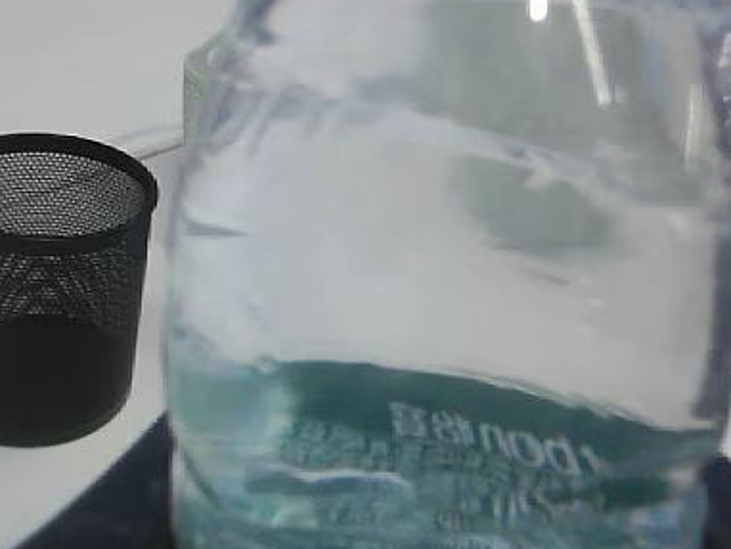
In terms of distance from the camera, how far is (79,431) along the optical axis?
0.40 m

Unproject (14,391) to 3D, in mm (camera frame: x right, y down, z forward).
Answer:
(-137, 45, 382)

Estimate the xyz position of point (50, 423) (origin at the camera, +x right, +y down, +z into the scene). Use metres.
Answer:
(-0.127, 0.060, 0.394)

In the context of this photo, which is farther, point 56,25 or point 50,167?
point 56,25

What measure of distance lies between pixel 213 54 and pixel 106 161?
6.54 inches

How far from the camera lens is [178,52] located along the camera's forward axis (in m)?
0.77

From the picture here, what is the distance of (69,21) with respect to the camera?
0.77 m

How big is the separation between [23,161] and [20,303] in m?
0.07

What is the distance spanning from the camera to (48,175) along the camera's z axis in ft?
1.33

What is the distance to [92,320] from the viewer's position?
0.38m

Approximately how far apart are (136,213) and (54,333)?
0.187ft

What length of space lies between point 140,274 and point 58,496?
3.57 inches

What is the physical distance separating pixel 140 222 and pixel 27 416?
9.2 cm

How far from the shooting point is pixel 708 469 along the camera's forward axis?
9.8 cm

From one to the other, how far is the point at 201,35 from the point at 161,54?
6.7 cm

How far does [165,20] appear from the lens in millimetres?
825

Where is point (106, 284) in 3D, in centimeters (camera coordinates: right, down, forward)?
(-10.0, 0.3, 36.9)

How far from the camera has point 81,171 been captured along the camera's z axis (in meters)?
0.41

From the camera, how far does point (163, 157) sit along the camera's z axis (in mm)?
623
